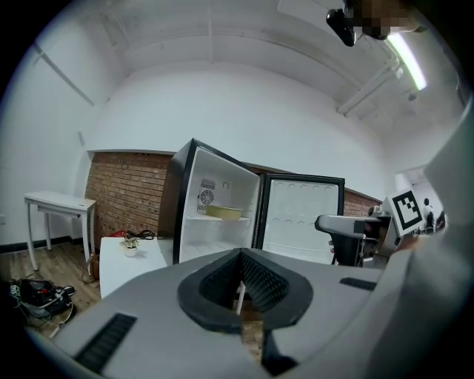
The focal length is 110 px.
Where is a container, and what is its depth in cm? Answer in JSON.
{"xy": [223, 212], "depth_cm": 44.6}
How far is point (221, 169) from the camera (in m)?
0.546
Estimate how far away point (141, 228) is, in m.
0.927
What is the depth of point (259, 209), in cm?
56.6
